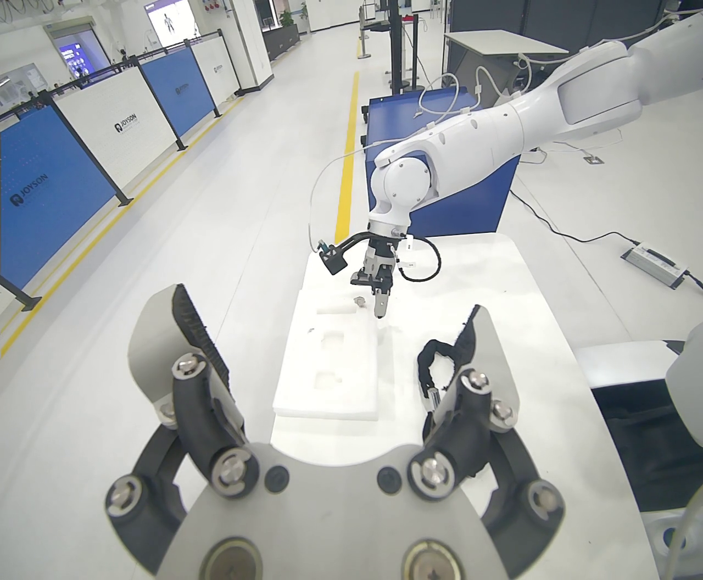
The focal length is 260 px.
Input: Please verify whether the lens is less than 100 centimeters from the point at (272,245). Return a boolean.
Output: false
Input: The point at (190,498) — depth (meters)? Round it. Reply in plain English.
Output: The camera sees the point at (190,498) at a depth of 0.94 meters.
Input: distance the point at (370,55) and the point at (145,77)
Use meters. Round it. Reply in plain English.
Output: The point at (370,55) and the point at (145,77) are 4.67 meters apart.
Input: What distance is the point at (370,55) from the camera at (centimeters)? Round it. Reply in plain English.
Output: From the viewpoint of this photo, the point at (370,55) is 545 centimeters away.
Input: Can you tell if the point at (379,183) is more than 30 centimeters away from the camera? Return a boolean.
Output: true
